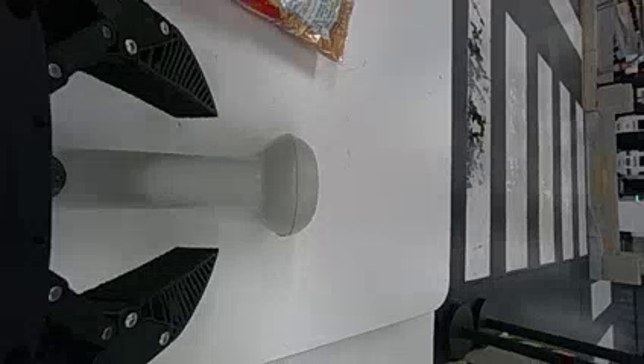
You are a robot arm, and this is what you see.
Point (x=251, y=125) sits 26 cm from the camera.
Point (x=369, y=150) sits 36 cm from the camera.
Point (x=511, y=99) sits 287 cm from the camera.
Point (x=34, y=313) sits 11 cm from the camera.
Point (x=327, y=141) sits 31 cm from the camera.
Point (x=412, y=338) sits 45 cm from the camera.
